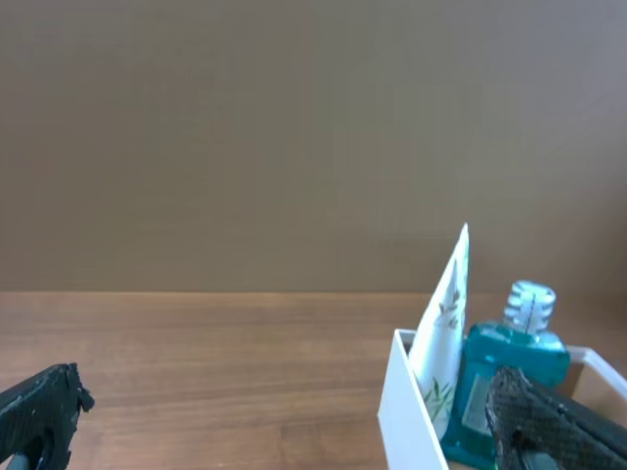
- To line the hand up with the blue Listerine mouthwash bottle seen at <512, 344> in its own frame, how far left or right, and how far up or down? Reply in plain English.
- It's 0.182 m to the right and 0.154 m down in the gripper's frame.
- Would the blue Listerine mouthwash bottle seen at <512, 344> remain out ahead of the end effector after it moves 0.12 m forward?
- yes
